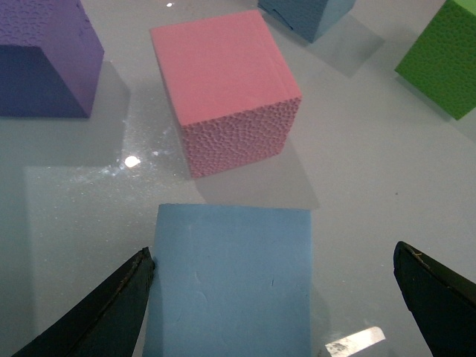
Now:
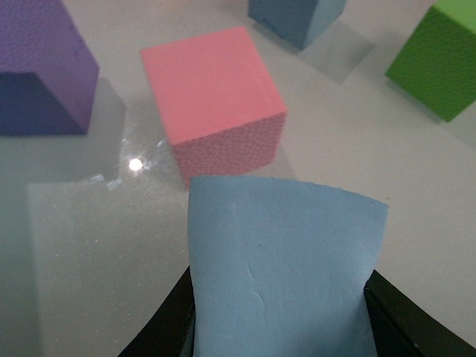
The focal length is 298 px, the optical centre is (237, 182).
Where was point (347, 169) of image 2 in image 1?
[356, 164]
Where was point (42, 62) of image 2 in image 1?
[47, 36]
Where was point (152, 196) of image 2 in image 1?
[155, 184]
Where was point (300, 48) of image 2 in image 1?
[310, 41]
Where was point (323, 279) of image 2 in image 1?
moved
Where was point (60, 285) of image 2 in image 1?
[57, 272]
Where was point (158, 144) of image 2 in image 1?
[163, 131]
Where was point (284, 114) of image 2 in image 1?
[299, 99]
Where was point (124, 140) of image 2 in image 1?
[128, 125]
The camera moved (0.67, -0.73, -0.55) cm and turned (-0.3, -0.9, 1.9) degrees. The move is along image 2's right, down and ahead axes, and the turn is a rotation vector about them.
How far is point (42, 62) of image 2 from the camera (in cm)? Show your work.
In image 1: (47, 36)
Lens distortion: small
Without the rotation = (47, 36) rotated by (0.3, 0.9, -1.9) degrees = (48, 42)
Disparity in y = 42 - 62 = -20 px
Pixels from centre = 42 - 182 = -140 px
Depth = (focal length * move down - pixels from centre * move ahead) / disparity = (298 * (-0.73) - (-140) * (-0.55)) / (-20) = (-217.54 - 77) / (-20) = -294.54 / (-20) = 14.7 cm
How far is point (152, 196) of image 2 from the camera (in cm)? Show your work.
In image 1: (155, 184)
Lens distortion: small
Without the rotation = (155, 184) rotated by (0.3, 0.9, -1.9) degrees = (160, 185)
Disparity in y = 185 - 196 = -11 px
Pixels from centre = 185 - 182 = 3 px
Depth = (focal length * move down - pixels from centre * move ahead) / disparity = (298 * (-0.73) - 3 * (-0.55)) / (-11) = (-217.54 - (-1.65)) / (-11) = -215.89 / (-11) = 19.6 cm
